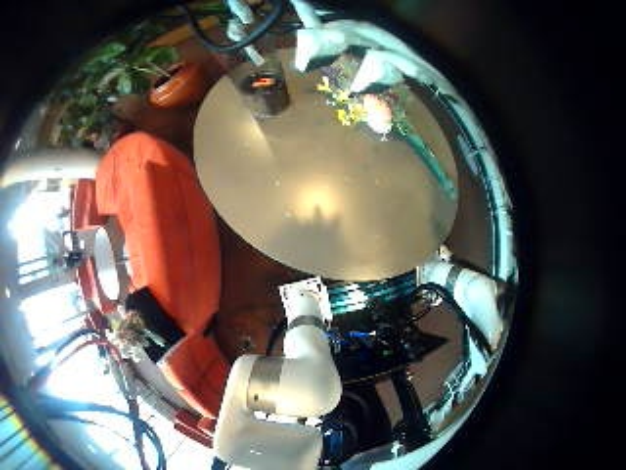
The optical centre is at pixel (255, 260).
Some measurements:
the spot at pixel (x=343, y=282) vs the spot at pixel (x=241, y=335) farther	The spot at pixel (x=241, y=335)
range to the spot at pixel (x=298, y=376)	6 inches
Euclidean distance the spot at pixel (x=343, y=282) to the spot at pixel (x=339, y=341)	10 inches
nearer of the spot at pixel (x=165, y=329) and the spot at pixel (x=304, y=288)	The spot at pixel (x=304, y=288)
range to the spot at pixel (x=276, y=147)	12 inches
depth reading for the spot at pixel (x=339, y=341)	18 inches
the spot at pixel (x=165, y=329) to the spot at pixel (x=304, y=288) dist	29 inches
